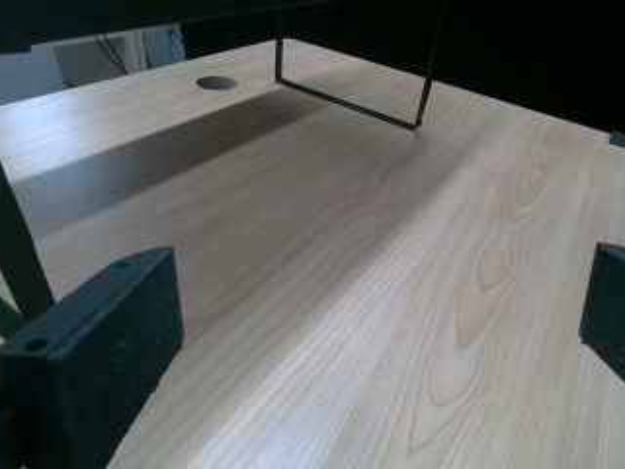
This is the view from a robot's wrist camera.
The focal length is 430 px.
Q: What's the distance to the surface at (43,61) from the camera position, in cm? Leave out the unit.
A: 182.0
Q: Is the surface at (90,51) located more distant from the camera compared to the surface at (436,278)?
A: yes
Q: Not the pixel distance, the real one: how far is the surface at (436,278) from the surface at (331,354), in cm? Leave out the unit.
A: 10.9
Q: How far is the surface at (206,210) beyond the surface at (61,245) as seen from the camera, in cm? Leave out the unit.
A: 4.8
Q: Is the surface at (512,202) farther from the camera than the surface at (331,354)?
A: yes
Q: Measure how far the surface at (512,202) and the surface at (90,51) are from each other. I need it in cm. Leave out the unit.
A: 200.0
